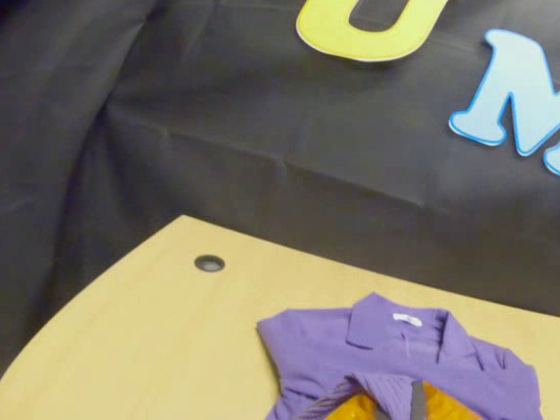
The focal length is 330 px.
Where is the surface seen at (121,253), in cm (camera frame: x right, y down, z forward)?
(-57.6, 14.4, 105.3)

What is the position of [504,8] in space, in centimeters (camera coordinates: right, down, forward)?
(40.5, -52.8, 45.4)

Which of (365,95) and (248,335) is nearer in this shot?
(248,335)

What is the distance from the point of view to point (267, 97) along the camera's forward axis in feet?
2.361

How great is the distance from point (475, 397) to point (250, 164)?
68.9 cm

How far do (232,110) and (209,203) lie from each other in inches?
10.38

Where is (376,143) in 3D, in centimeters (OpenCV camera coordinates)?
(19.4, -16.2, 64.9)

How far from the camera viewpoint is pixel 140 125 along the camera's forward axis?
2.860 ft

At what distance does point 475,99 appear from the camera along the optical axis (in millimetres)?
546

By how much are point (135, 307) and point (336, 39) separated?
70.6cm

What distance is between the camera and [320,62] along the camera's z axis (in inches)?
26.00

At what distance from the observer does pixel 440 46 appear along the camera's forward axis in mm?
549

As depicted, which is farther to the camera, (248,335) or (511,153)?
(511,153)

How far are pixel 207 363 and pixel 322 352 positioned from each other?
158 millimetres

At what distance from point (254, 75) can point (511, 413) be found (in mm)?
883

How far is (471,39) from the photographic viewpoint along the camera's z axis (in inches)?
20.19

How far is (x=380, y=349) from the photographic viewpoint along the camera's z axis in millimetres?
431

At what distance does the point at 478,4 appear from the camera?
47.8cm

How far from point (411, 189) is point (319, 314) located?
1.173ft

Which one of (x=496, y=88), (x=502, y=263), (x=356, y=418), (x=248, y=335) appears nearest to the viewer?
(x=356, y=418)

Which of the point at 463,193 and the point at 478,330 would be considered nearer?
the point at 478,330

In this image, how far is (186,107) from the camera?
804 millimetres

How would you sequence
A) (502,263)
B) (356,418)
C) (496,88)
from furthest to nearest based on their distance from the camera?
1. (502,263)
2. (496,88)
3. (356,418)
